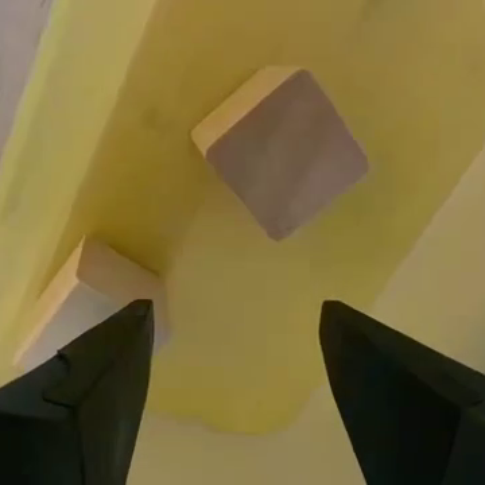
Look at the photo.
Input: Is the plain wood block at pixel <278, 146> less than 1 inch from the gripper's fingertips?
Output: no
